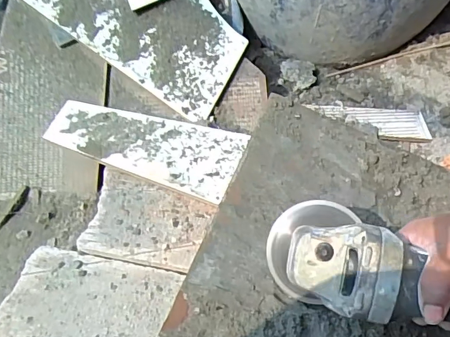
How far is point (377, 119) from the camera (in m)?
0.680
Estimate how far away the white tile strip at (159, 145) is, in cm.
55.2
